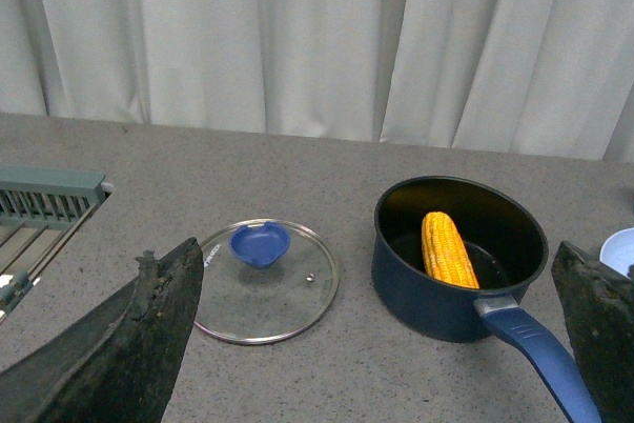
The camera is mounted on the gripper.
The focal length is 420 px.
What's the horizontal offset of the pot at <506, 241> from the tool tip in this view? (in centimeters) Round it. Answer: 18 right
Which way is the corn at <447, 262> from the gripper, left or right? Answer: right
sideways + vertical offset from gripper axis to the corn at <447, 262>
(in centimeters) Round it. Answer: 10 right, 21 down
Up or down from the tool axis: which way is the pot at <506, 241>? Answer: down
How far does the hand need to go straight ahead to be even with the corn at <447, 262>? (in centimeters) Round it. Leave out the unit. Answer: 24
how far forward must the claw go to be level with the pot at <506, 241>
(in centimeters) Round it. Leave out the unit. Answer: 29
